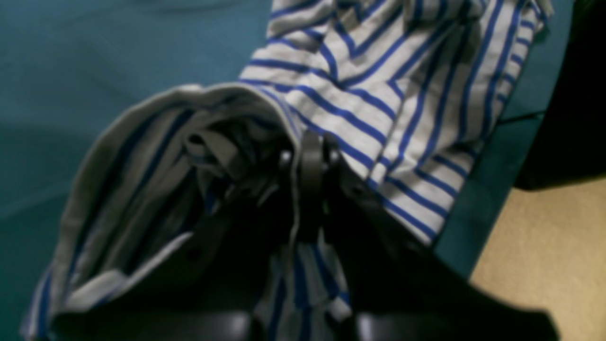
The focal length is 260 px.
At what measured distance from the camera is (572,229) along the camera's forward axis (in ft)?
3.133

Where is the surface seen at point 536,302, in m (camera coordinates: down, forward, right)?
(0.457, 0.894, 0.807)

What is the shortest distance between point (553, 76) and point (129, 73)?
348mm

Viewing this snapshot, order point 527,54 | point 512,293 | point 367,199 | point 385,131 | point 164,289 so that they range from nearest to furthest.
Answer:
point 164,289 < point 367,199 < point 385,131 < point 527,54 < point 512,293

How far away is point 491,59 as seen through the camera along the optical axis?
19.9 centimetres

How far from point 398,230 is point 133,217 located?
139 millimetres

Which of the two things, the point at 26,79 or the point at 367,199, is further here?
the point at 26,79

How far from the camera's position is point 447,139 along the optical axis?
18.5 centimetres

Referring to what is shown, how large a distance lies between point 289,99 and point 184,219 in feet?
0.324

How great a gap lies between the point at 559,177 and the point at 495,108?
0.769 m

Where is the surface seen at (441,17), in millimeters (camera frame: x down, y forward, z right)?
(-109, 180, 94)

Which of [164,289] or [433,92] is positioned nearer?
[164,289]

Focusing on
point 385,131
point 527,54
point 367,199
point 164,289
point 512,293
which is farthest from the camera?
point 512,293

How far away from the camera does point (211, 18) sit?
213 millimetres

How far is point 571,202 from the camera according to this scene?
97.7 centimetres

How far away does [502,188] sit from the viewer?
19.6 centimetres

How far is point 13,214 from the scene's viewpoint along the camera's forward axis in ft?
0.580

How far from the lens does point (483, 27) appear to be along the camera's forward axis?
0.659 ft

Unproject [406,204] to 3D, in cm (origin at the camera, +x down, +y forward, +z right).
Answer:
(2.2, 18.1, 7.0)

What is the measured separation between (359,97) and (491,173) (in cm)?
12.0

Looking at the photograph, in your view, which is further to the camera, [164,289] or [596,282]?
[596,282]

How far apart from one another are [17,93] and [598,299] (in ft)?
5.107

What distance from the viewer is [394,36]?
18.4 centimetres
